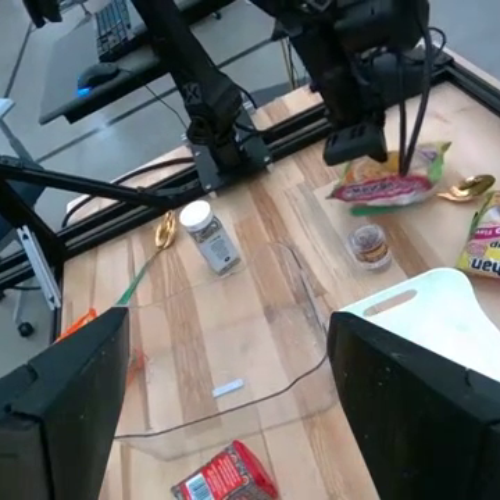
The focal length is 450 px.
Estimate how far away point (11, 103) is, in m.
1.879
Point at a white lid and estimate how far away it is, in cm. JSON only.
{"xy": [196, 215], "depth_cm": 60.4}
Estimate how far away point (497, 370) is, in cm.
39.7
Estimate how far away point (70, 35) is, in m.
1.554
